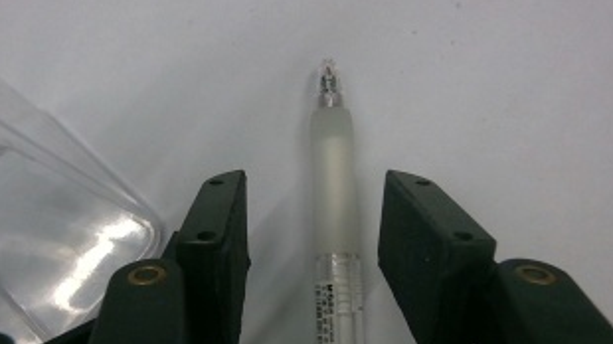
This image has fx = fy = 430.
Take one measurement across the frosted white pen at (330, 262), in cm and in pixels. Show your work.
True size ≈ 1.2 cm
Opposite edges: (314, 264), (359, 261)
Apparent size = √((359 - 314)² + (264 - 261)²) = 45 px
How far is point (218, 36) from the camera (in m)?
0.13
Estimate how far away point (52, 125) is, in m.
0.12
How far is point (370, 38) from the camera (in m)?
0.13
